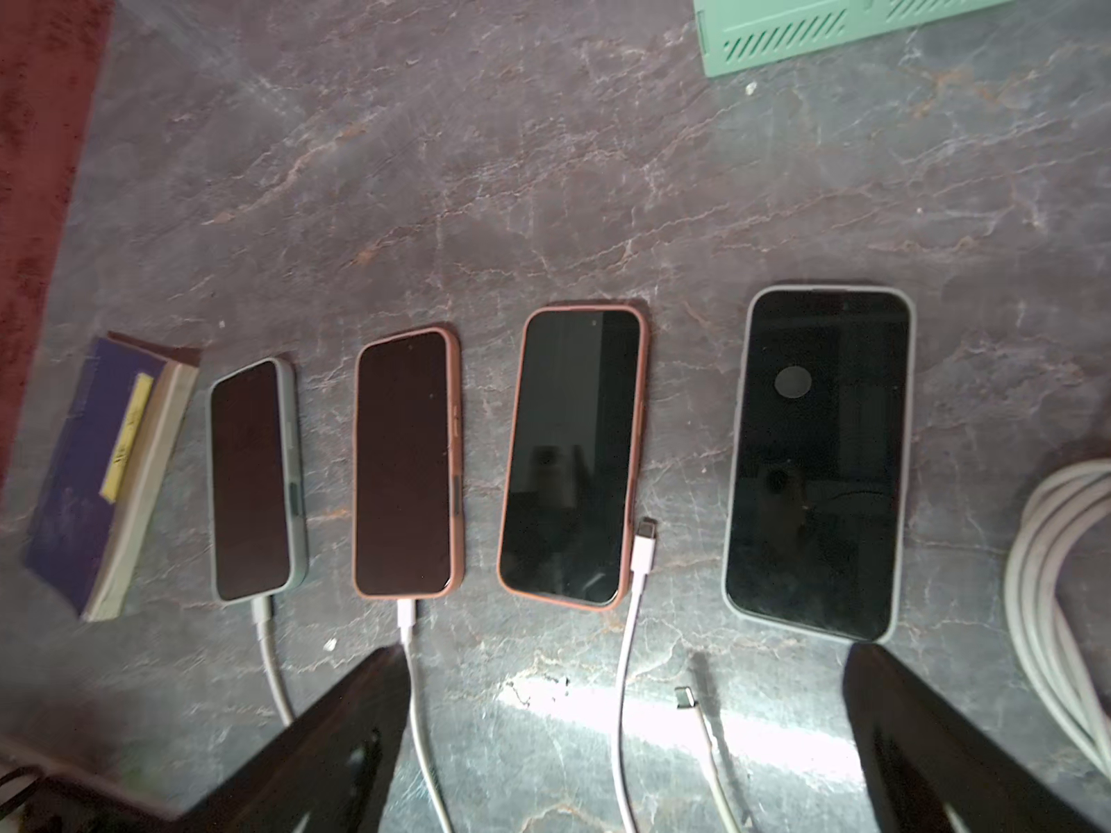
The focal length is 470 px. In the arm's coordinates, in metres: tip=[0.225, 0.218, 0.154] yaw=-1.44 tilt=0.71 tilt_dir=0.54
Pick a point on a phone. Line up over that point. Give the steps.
Phone: at (829, 342)
Going straight down, the gripper lands at: (716, 574)
Offset right in the image ~ 0.057 m
Offset up in the image ~ 0.103 m
Image right, in the arm's axes = (cos(yaw), sin(yaw)) = (cos(-1.44), sin(-1.44)) = (0.130, -0.991)
Image up, in the arm's axes = (-sin(yaw), cos(yaw)) = (0.991, 0.130)
Move = offset right * image right + offset up * image up = 0.057 * (0.130, -0.991) + 0.103 * (0.991, 0.130) = (0.109, -0.043) m
Goal = tip + move = (0.225, 0.218) + (0.109, -0.043) = (0.334, 0.175) m
Length of the move = sqrt(0.109**2 + (-0.043)**2) = 0.117 m
Lined up already (within 0.02 m)? 0.117 >= 0.02, so no
